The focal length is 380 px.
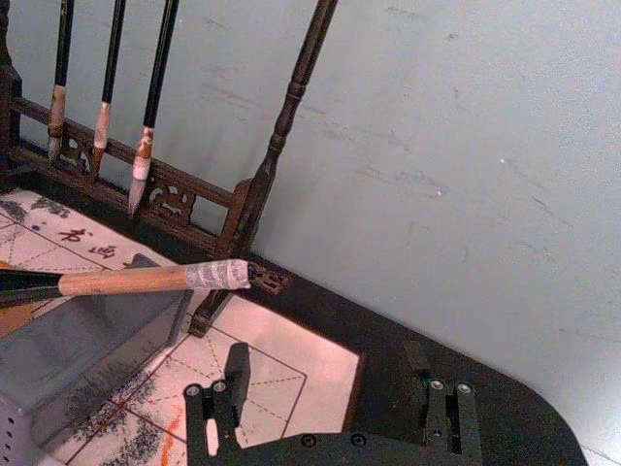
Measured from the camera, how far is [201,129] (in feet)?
1.41

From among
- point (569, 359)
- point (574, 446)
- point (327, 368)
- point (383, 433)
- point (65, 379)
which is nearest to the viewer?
point (65, 379)

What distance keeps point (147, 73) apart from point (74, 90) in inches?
4.03

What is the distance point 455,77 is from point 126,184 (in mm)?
393

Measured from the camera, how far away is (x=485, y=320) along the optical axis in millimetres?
417

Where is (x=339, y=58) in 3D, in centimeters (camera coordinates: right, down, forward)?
(3.0, -16.7, 36.3)

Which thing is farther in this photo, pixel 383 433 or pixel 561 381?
pixel 561 381

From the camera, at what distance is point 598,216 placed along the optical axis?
353 mm

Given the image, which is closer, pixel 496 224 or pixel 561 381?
pixel 496 224

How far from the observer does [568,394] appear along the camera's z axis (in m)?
0.42

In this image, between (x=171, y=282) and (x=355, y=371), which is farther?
(x=355, y=371)

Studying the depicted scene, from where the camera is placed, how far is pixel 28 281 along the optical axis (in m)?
0.22

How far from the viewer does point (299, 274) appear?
1.510 ft

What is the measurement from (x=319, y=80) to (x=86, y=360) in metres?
0.31

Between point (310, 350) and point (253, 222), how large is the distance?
128 mm

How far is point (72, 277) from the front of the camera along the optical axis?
21.8cm

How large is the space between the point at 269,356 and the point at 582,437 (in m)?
0.39

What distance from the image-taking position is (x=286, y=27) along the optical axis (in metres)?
0.37

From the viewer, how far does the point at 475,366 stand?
0.42m

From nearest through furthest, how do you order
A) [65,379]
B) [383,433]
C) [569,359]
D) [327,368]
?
1. [65,379]
2. [383,433]
3. [327,368]
4. [569,359]

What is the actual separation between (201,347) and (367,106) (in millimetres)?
267

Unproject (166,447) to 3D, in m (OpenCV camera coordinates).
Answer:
(-0.086, 0.130, 0.231)

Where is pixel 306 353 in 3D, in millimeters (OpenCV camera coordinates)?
(-2, 108, 341)
